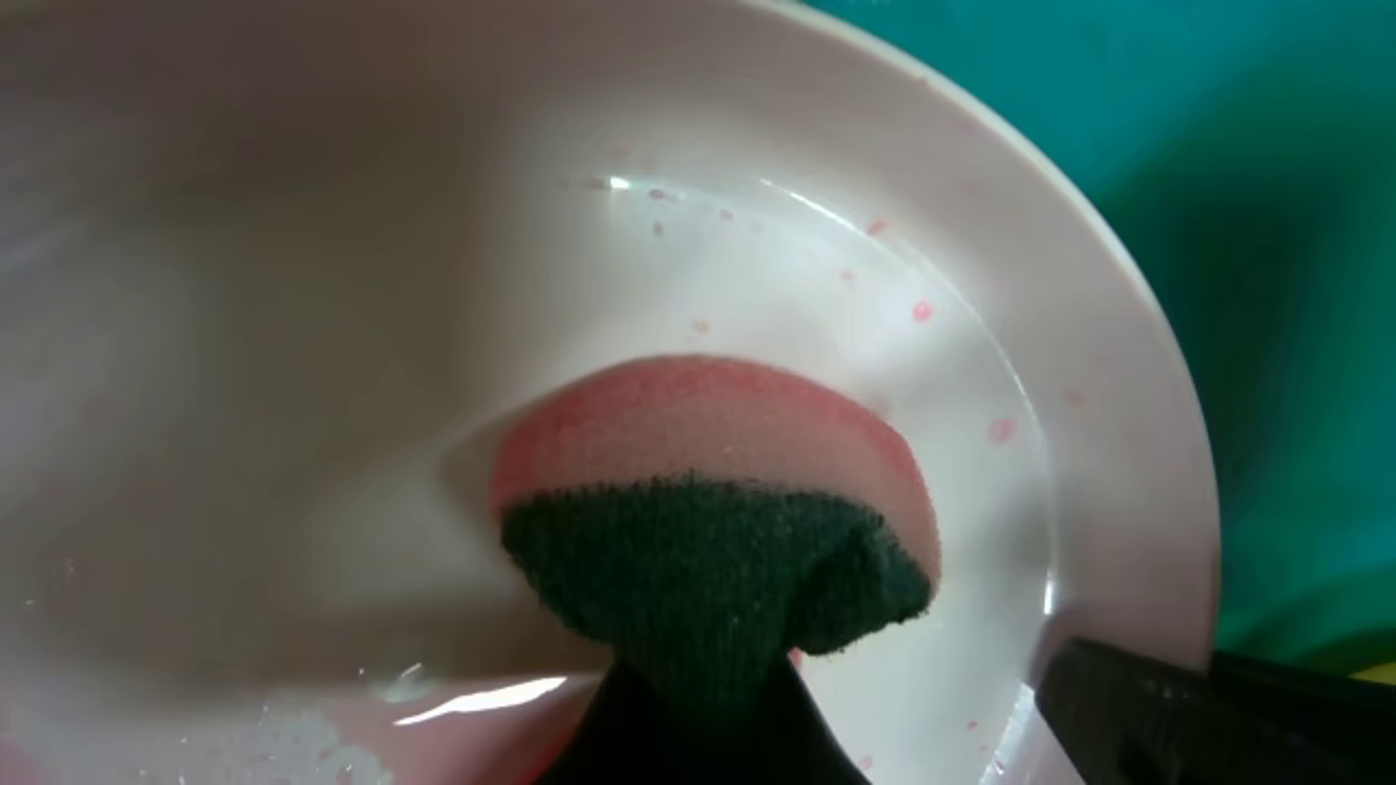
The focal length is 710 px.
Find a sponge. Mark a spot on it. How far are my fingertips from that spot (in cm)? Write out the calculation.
Where the fingertips would meet: pixel (693, 645), depth ≈ 9.5 cm
Sponge: pixel (657, 467), depth ≈ 8.8 cm
Forward = object depth − fingertip depth = 8.8 − 9.5 = -0.7 cm
Right of the fingertips ≈ -0.4 cm
Down from the fingertips ≈ -2.5 cm
Straight-line distance = √(forward² + right² + down²) = √((-0.7)² + (-0.4)² + (-2.5)²) = 2.6 cm
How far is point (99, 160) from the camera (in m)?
0.068
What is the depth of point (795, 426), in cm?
9.6
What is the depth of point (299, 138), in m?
0.073
